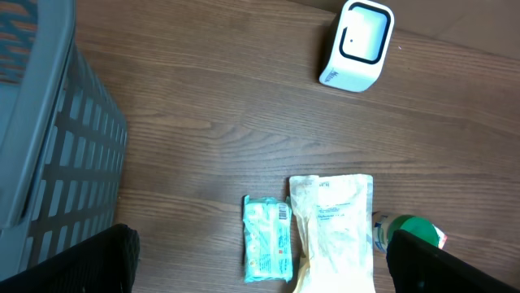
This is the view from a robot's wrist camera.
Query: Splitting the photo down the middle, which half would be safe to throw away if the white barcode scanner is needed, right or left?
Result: left
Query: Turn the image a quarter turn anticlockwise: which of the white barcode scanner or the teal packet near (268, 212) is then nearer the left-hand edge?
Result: the white barcode scanner
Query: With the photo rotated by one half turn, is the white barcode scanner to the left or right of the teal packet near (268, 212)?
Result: left
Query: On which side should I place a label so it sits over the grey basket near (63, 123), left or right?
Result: left
